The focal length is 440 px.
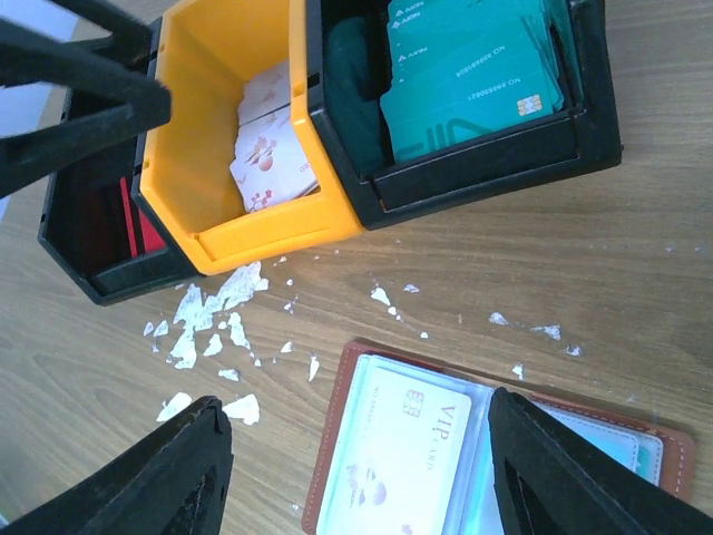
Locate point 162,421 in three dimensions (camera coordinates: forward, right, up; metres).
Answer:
(0.313, -0.142, -0.110)

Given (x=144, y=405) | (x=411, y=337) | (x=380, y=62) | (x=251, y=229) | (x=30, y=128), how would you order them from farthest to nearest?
1. (x=30, y=128)
2. (x=144, y=405)
3. (x=380, y=62)
4. (x=251, y=229)
5. (x=411, y=337)

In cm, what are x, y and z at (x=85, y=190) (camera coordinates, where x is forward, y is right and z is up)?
(34.3, -21.7, 6.3)

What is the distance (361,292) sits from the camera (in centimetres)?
25.5

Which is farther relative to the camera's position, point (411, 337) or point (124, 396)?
point (124, 396)

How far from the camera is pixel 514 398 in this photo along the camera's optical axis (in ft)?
0.291

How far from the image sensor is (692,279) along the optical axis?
0.176 metres

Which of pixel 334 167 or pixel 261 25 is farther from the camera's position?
pixel 261 25

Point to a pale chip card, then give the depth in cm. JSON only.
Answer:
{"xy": [401, 446], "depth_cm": 20.9}

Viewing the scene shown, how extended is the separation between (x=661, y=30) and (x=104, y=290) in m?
0.384

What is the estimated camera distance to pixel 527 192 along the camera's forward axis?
22.0 cm

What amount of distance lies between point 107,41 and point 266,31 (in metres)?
0.143

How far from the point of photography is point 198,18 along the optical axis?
29.6 centimetres

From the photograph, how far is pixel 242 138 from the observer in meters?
0.316

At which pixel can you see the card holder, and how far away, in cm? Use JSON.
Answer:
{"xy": [671, 458], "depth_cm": 16.5}

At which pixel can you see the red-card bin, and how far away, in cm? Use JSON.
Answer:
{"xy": [78, 251], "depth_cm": 32.8}

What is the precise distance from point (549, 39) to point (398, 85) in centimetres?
8.2

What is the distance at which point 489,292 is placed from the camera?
0.711ft

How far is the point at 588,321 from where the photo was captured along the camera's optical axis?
0.191m

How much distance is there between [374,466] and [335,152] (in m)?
0.154
